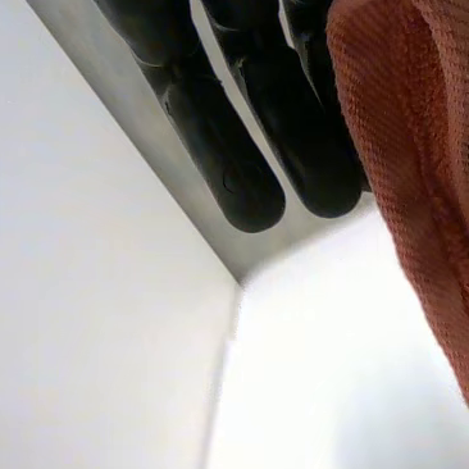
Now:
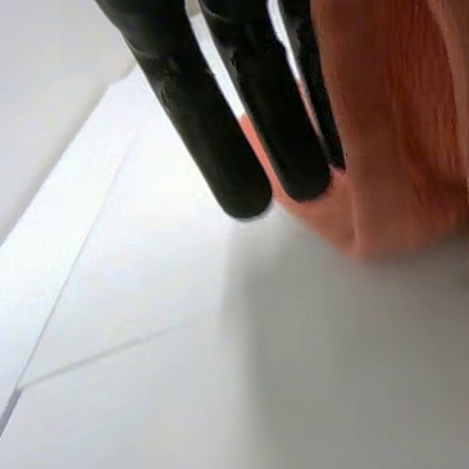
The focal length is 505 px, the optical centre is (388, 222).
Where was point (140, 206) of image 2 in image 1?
out of view
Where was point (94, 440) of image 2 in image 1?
out of view
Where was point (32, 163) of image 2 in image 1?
[198, 424]
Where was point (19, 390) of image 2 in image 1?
out of view
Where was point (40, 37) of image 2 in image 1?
[184, 314]
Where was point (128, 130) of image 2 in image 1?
[262, 389]
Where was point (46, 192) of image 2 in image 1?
[215, 451]
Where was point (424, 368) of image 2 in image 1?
out of view
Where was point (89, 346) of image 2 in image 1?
out of view
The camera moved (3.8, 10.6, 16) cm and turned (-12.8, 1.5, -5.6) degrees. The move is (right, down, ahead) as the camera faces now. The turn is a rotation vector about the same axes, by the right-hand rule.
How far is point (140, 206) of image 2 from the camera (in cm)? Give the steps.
In image 1: out of view, so can't triangulate
Depth ≈ 26.6 cm
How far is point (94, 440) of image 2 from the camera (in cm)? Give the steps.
In image 1: out of view, so can't triangulate
Depth ≈ 15.6 cm
